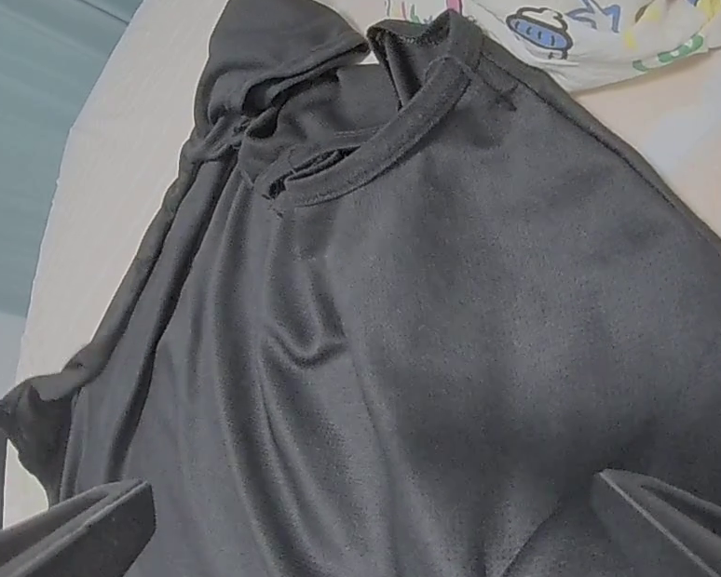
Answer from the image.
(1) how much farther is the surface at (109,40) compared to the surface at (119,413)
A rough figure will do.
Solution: 102 cm
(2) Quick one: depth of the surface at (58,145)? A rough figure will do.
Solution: 161 cm
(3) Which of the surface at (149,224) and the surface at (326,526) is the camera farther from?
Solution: the surface at (149,224)
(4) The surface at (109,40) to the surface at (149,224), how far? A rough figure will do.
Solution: 136 cm
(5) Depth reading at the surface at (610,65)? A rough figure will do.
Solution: 13 cm
